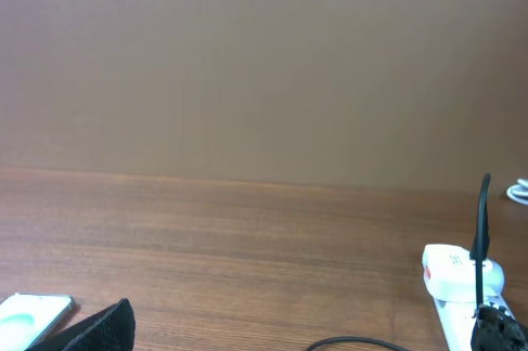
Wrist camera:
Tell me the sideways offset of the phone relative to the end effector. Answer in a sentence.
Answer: Relative to the jaws, the side-to-side position of the phone is 263 millimeters to the left.
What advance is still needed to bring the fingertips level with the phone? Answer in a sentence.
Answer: For the fingertips to be even with the phone, the arm must advance 174 millimeters.
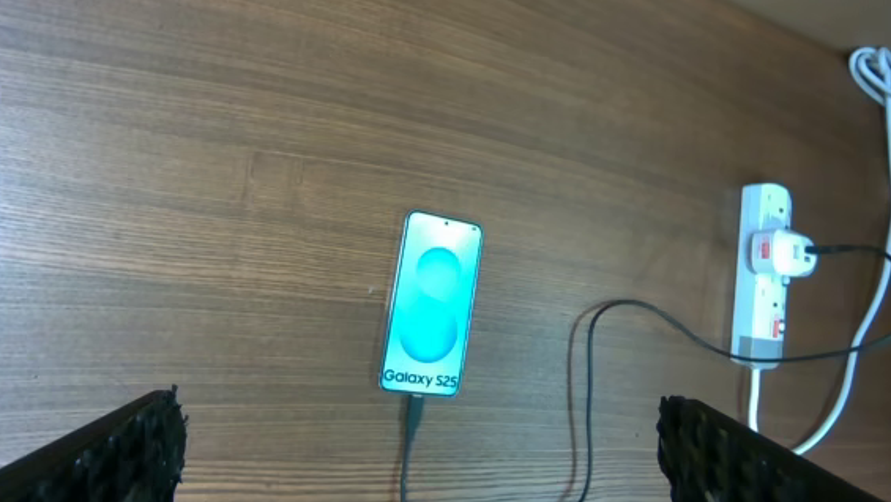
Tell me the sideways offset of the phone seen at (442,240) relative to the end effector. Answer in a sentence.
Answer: Relative to the jaws, the side-to-side position of the phone is 9 millimeters to the right.
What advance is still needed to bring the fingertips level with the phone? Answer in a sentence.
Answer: For the fingertips to be even with the phone, the arm must advance 311 millimeters.
